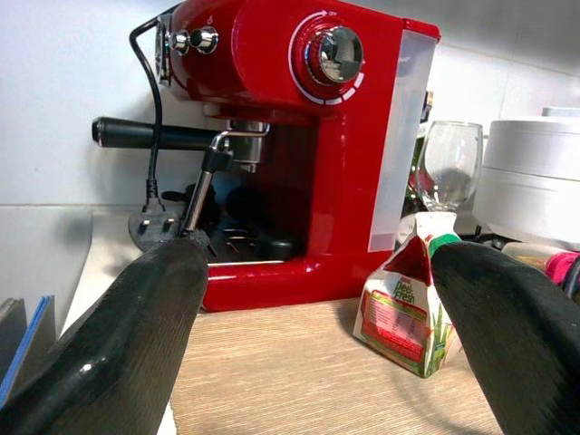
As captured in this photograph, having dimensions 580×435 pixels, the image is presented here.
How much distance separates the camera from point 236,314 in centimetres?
31.2

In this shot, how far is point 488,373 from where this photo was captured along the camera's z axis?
0.079 metres

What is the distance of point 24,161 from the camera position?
435 millimetres

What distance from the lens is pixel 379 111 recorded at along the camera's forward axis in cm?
34.0

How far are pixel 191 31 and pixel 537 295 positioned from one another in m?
0.307

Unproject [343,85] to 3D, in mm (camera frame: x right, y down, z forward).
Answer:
(46, -114, 315)

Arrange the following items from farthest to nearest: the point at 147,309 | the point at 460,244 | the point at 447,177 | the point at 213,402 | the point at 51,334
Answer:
the point at 447,177, the point at 51,334, the point at 213,402, the point at 460,244, the point at 147,309

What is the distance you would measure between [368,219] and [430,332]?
137 mm

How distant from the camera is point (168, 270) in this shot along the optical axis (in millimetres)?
76

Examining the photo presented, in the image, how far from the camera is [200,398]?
0.219 metres

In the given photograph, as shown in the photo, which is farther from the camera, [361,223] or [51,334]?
[51,334]

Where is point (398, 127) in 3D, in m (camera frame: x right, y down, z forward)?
(0.105, -0.088, 0.357)

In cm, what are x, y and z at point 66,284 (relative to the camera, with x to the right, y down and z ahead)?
(-29.7, 8.7, 48.8)

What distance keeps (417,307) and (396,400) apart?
66mm

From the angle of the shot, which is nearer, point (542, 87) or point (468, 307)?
point (468, 307)

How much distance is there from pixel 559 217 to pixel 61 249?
65.3cm

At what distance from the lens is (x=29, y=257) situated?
1.518 feet

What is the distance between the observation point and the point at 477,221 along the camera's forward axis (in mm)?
577

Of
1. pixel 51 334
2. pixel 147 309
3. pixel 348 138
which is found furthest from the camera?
pixel 51 334

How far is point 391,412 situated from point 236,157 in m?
0.272

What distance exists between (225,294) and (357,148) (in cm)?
17.8

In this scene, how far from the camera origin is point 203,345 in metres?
0.268

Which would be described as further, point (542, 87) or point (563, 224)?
point (542, 87)
